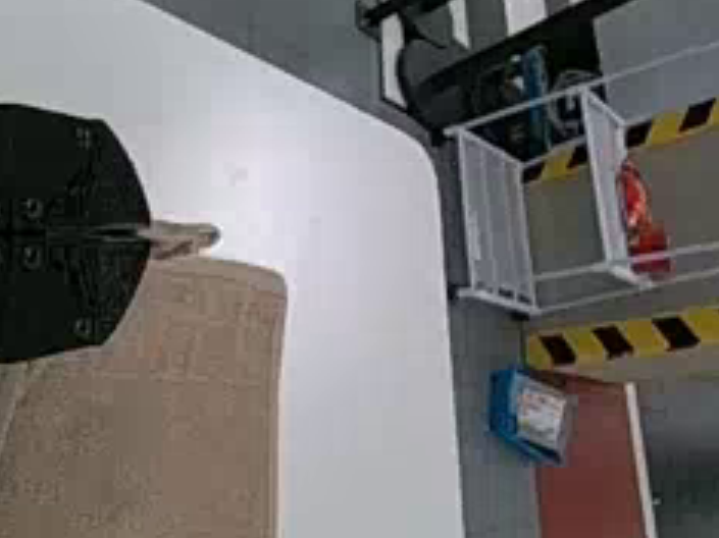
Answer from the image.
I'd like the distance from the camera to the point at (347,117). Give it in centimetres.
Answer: 49.5 centimetres.
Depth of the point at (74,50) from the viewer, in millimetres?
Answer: 342 millimetres, roughly.
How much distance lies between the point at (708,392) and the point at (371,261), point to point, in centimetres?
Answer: Roughly 378.2 centimetres.
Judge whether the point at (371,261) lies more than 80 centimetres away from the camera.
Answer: no
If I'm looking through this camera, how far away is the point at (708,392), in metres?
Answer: Estimated at 3.660 metres.
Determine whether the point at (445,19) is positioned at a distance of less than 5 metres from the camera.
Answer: yes
